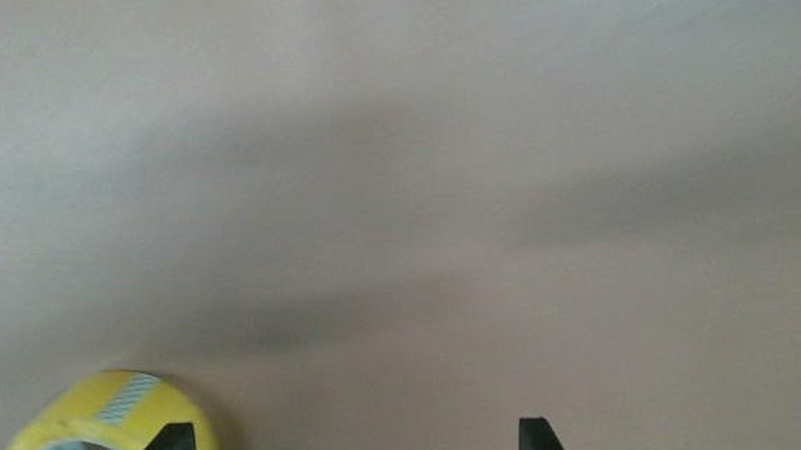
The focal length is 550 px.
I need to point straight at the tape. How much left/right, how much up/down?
6.7 inches to the left; 3.2 inches down
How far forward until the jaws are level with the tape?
about 5.4 inches
